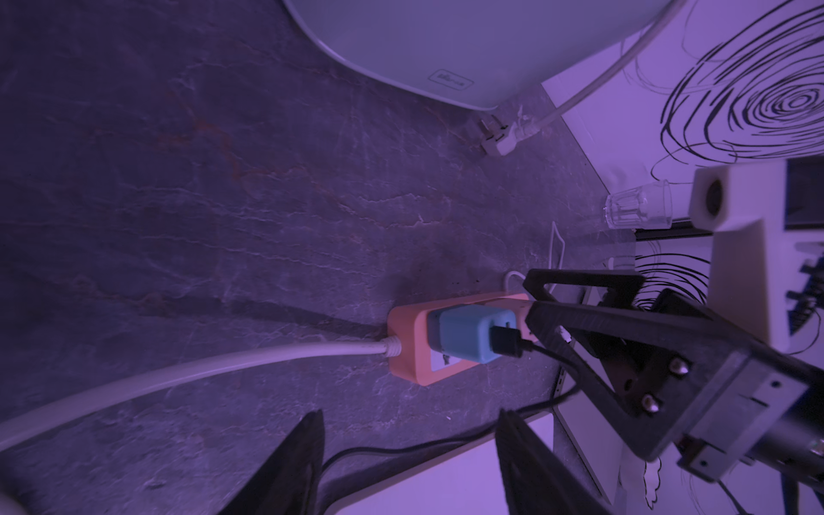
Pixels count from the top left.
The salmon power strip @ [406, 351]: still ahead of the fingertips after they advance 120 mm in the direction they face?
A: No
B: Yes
A: No
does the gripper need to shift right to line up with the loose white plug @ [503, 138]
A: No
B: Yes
B: Yes
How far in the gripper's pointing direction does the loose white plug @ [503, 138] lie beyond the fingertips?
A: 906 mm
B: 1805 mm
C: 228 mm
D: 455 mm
C: 228 mm
